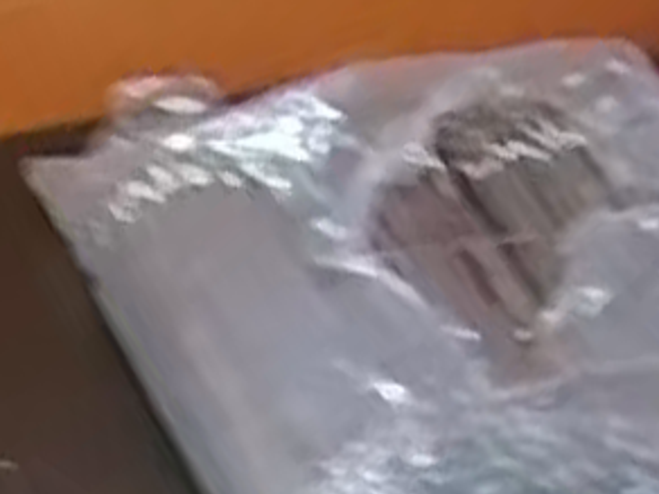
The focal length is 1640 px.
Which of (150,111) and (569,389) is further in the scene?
(150,111)

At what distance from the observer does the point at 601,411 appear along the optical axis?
1.514 feet

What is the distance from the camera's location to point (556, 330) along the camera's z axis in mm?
462

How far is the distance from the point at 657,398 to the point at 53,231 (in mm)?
231

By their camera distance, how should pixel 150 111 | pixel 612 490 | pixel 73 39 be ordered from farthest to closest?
1. pixel 73 39
2. pixel 150 111
3. pixel 612 490

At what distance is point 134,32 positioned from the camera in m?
1.211

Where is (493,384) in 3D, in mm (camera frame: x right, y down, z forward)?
(45, 38, 460)

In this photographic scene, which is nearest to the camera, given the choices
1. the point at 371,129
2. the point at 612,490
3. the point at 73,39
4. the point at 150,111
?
the point at 612,490

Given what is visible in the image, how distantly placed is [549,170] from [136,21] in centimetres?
68.7

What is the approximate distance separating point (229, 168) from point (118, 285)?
5.3 cm

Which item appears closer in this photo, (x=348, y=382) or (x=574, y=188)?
(x=348, y=382)

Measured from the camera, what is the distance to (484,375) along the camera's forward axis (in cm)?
46.3

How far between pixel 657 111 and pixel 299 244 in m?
0.148

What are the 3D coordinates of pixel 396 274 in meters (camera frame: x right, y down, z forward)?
(0.020, 0.008, 0.497)

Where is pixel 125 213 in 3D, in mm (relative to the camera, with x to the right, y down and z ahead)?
(-67, -11, 540)

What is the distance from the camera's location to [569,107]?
56.7 cm

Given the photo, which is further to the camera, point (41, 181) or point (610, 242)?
point (41, 181)

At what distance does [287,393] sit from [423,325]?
0.044 m

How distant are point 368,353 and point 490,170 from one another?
121mm

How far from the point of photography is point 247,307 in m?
0.497

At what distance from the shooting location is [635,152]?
57.3cm

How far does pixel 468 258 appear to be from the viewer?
1.727 feet

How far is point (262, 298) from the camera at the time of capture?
0.497 meters
